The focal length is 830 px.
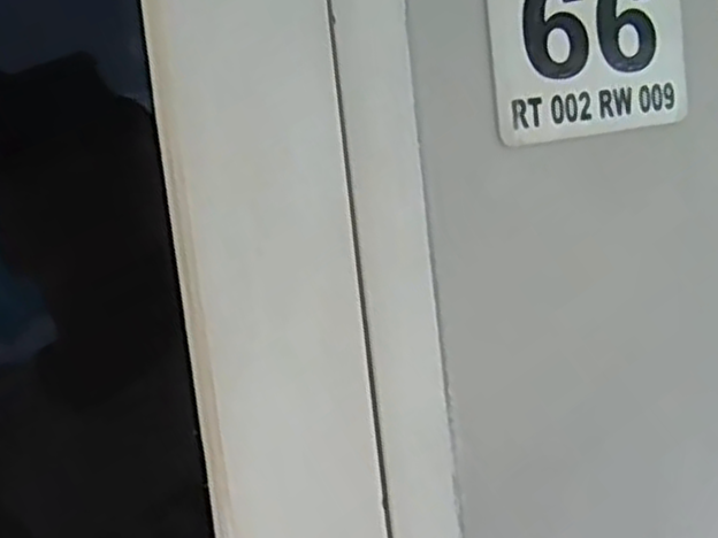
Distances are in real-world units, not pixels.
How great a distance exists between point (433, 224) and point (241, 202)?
11.6cm

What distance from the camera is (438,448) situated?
482mm

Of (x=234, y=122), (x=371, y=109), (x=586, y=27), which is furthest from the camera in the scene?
(x=586, y=27)

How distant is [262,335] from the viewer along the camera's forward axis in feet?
1.362

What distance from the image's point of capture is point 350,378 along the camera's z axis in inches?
17.45

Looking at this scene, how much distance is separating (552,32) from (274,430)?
0.889ft

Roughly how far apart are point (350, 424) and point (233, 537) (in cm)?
7.6

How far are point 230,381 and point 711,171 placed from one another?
35.2 centimetres

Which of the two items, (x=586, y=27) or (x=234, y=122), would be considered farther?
(x=586, y=27)

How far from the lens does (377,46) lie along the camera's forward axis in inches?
17.06

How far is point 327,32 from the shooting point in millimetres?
408

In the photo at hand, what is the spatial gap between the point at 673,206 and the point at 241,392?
32.7cm

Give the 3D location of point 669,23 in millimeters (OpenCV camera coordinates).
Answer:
(201, -159, 506)

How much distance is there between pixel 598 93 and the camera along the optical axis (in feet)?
1.610

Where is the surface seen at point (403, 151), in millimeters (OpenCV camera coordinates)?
(24, -64, 449)

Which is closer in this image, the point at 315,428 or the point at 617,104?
the point at 315,428

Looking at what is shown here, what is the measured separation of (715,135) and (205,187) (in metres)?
0.352

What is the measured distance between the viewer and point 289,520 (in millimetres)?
442

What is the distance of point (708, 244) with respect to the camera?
1.861 feet

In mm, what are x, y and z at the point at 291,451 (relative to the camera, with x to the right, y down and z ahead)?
(-32, 89, 435)

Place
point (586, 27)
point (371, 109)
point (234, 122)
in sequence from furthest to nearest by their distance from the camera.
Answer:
point (586, 27)
point (371, 109)
point (234, 122)

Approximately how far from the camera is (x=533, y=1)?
18.31 inches

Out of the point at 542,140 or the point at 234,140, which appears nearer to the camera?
the point at 234,140
